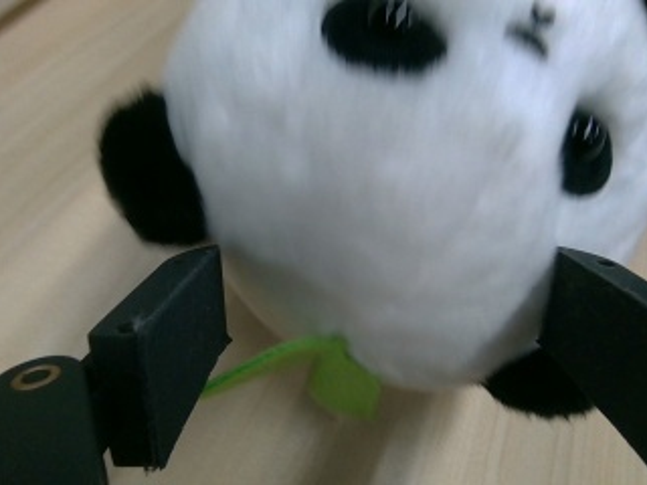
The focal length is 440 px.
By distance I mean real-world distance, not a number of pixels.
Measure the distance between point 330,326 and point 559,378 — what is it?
52mm

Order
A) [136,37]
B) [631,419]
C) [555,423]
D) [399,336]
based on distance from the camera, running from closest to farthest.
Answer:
[631,419] < [399,336] < [555,423] < [136,37]

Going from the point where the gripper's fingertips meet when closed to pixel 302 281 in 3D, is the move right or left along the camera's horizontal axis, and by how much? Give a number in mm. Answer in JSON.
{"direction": "left", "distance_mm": 20}

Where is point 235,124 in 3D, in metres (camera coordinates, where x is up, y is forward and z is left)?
(0.022, 0.082, 0.016)

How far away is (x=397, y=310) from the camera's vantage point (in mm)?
81

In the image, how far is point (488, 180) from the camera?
8.1cm

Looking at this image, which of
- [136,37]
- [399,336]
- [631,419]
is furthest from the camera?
[136,37]

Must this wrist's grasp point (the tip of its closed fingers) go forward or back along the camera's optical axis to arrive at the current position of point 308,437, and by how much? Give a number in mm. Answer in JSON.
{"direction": "forward", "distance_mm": 31}

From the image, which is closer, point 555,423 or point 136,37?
point 555,423

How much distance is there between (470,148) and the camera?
0.080 metres

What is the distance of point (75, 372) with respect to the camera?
0.204 feet

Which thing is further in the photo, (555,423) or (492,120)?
(555,423)

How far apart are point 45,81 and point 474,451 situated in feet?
0.741

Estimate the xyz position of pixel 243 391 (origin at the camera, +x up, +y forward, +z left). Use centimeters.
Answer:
(-4.9, 14.7, 2.6)

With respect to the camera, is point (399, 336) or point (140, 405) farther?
point (399, 336)

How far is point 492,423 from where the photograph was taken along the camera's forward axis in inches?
6.06

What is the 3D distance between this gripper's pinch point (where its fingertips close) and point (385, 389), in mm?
61

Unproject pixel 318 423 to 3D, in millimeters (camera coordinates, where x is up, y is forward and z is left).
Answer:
(-60, 146, 1)

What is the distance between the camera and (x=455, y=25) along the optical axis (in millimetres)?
75

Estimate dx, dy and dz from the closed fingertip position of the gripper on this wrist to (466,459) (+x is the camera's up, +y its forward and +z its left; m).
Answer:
(-0.067, 0.034, -0.033)

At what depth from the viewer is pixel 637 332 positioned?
0.063 m

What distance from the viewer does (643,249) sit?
7.97 inches

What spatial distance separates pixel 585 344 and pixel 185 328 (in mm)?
69

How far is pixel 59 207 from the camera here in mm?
167

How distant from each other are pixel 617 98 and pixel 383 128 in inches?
1.95

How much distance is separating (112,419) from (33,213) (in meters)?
0.131

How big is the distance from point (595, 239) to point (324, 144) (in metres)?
0.059
